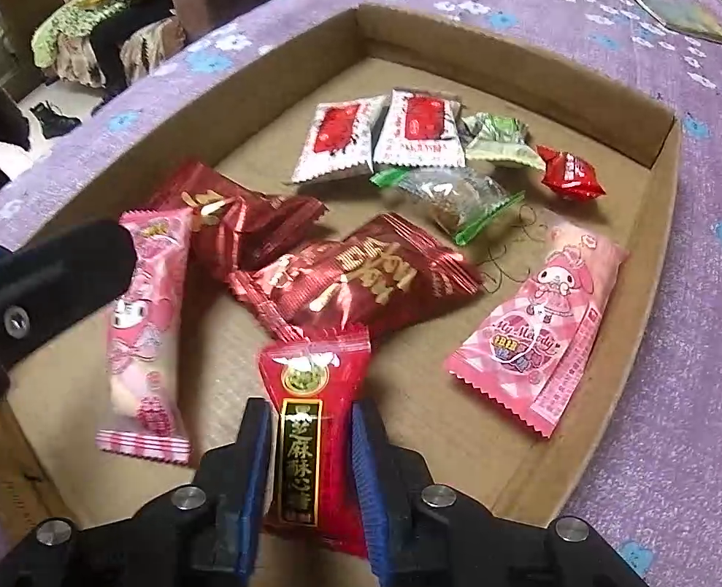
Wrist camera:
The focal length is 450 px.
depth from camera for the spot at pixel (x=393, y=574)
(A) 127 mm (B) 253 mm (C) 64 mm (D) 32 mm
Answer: (C) 64 mm
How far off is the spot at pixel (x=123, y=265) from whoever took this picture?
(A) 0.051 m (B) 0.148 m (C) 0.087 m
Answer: (C) 0.087 m
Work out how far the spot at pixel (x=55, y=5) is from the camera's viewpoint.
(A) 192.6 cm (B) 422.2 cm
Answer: (A) 192.6 cm
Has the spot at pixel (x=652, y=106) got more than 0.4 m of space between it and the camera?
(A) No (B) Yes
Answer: (A) No
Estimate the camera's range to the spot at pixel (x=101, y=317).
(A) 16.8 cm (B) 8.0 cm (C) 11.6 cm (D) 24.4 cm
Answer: (A) 16.8 cm
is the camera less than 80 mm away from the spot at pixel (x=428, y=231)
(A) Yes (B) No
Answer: (B) No
